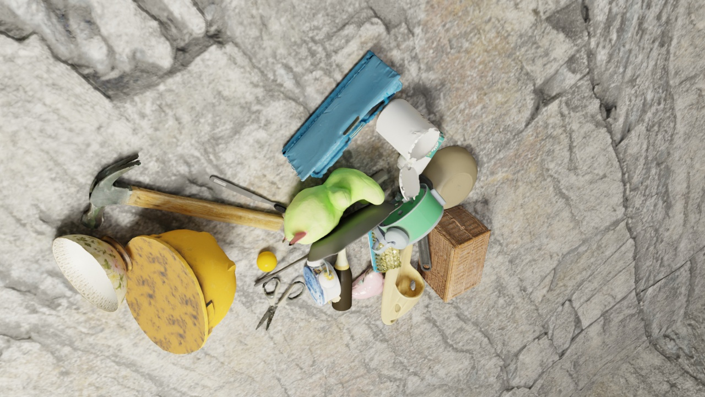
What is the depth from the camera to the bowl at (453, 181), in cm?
108.0
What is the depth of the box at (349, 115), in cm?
84.8
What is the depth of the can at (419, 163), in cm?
98.6
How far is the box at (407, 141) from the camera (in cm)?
90.4
